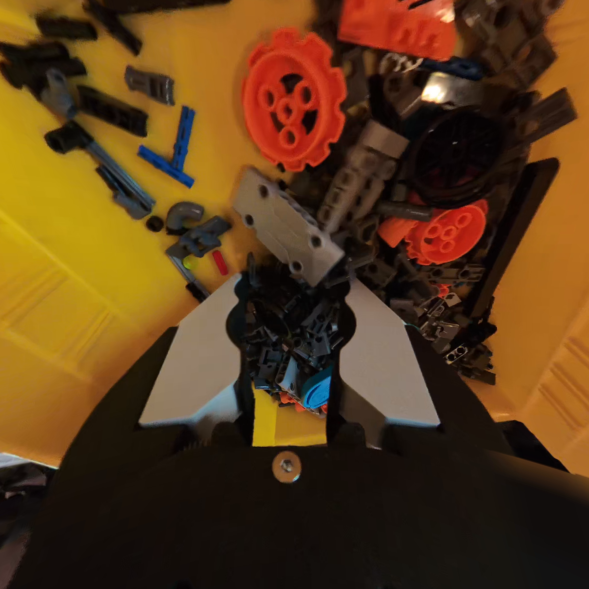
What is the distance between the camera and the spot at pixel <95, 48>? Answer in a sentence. Measured from the camera, the spot at pixel <95, 48> is 87 mm away.
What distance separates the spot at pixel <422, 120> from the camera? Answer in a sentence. The estimated depth of the spot at pixel <422, 120> from the camera is 98 mm.
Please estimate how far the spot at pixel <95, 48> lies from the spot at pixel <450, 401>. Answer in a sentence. The actual distance between the spot at pixel <95, 48> and the spot at pixel <450, 401> is close to 162 mm.
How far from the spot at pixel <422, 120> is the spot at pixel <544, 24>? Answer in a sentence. The spot at pixel <544, 24> and the spot at pixel <422, 120> are 40 mm apart.
